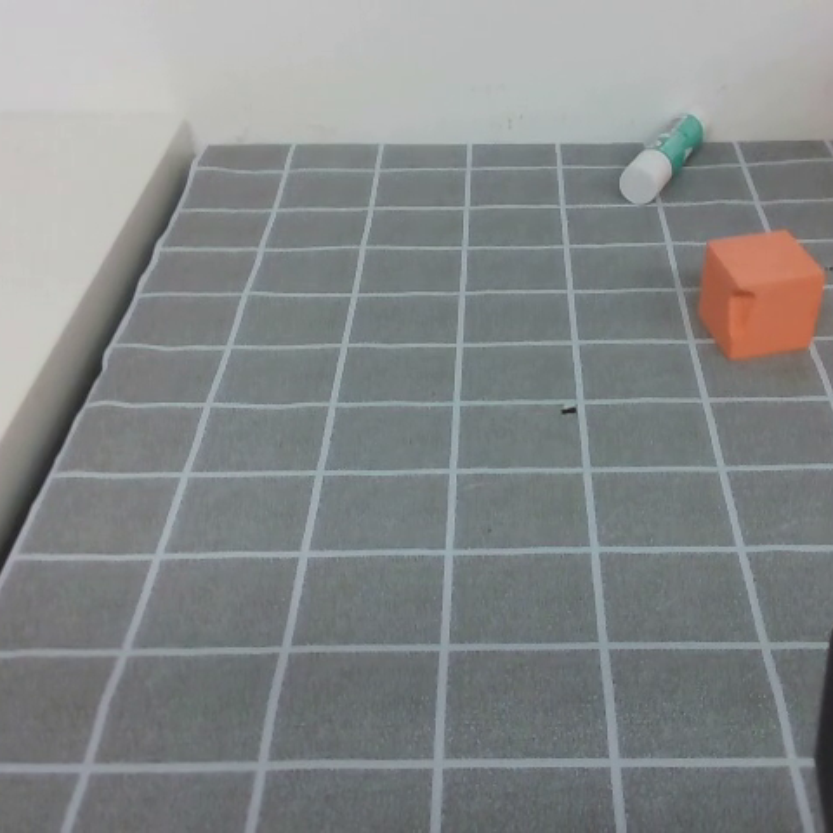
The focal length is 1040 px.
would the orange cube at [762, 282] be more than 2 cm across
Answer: Yes
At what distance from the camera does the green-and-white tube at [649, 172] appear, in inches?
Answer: 20.6
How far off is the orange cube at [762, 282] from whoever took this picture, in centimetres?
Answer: 41.6
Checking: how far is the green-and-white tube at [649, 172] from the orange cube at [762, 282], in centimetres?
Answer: 13.2
